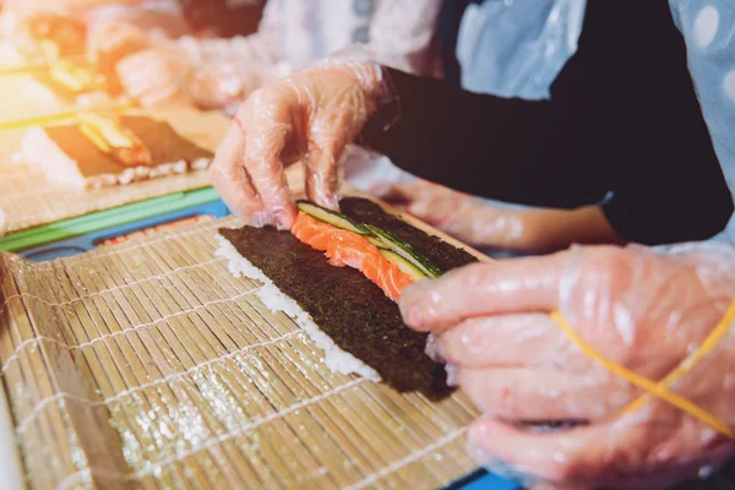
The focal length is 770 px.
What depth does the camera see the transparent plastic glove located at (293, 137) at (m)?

0.575 m

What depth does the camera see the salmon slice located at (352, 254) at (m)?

0.486 m

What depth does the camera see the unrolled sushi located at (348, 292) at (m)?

0.466 m

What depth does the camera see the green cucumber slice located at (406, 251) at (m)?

0.467 m

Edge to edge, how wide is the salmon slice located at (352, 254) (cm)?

2.2 cm

